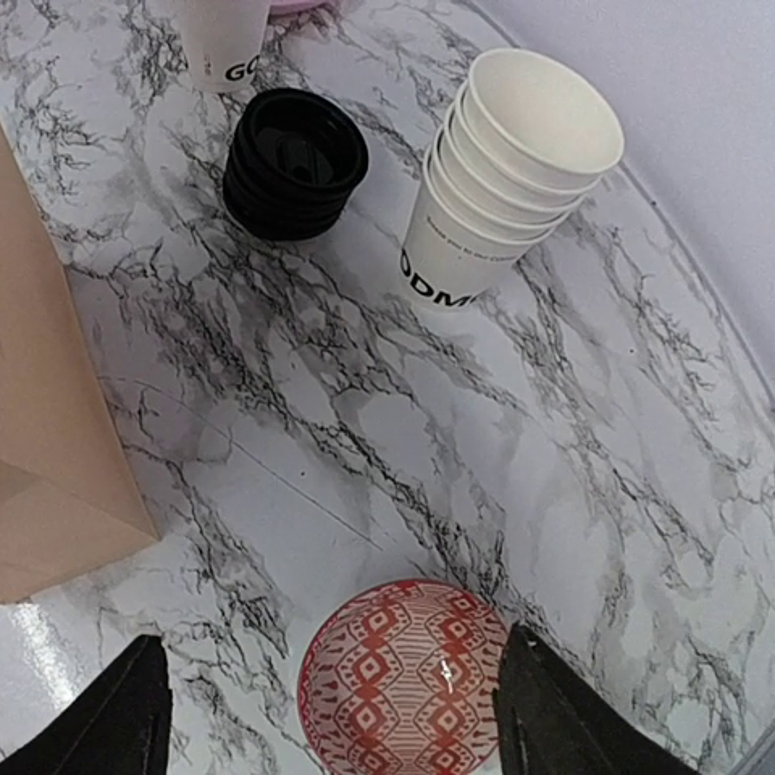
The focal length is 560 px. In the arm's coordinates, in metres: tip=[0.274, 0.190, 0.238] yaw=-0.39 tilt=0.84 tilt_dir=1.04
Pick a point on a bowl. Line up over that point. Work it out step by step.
Bowl: at (404, 688)
Going straight down, the gripper lands at: (269, 617)
Error right in the picture ≈ 0.078 m
Error up in the picture ≈ -0.045 m
Picture right, in the arm's axes = (cos(yaw), sin(yaw)) = (cos(-0.39), sin(-0.39)) = (0.925, -0.380)
Picture up, in the arm's axes = (-sin(yaw), cos(yaw)) = (0.380, 0.925)
Move = error right × picture right + error up × picture up = 0.078 × (0.925, -0.380) + (-0.045) × (0.380, 0.925) = (0.055, -0.071) m
New position = tip + move = (0.274, 0.190) + (0.055, -0.071) = (0.329, 0.119) m
Length of the move = √(0.055² + (-0.071)²) = 0.090 m
Already lined up (within 0.02 m)? 0.090 ≥ 0.02, so no
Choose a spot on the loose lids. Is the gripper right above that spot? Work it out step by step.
Loose lids: at (294, 162)
Going straight down, the gripper lands at: (269, 617)
Error right in the picture ≈ 0.005 m
Error up in the picture ≈ 0.275 m
Picture right, in the arm's axes = (cos(yaw), sin(yaw)) = (cos(-0.39), sin(-0.39)) = (0.925, -0.380)
Picture up, in the arm's axes = (-sin(yaw), cos(yaw)) = (0.380, 0.925)
Move = error right × picture right + error up × picture up = 0.005 × (0.925, -0.380) + 0.275 × (0.380, 0.925) = (0.109, 0.252) m
New position = tip + move = (0.274, 0.190) + (0.109, 0.252) = (0.383, 0.442) m
Length of the move = √(0.109² + 0.252²) = 0.275 m
Lined up (within 0.02 m)? 0.275 ≥ 0.02, so no
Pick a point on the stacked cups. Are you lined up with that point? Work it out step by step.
Stacked cups: at (512, 170)
Going straight down, the gripper lands at: (269, 617)
Error right in the picture ≈ 0.099 m
Error up in the picture ≈ 0.194 m
Picture right, in the arm's axes = (cos(yaw), sin(yaw)) = (cos(-0.39), sin(-0.39)) = (0.925, -0.380)
Picture up, in the arm's axes = (-sin(yaw), cos(yaw)) = (0.380, 0.925)
Move = error right × picture right + error up × picture up = 0.099 × (0.925, -0.380) + 0.194 × (0.380, 0.925) = (0.165, 0.142) m
New position = tip + move = (0.274, 0.190) + (0.165, 0.142) = (0.439, 0.332) m
Length of the move = √(0.165² + 0.142²) = 0.218 m
Lined up (within 0.02 m)? 0.218 ≥ 0.02, so no
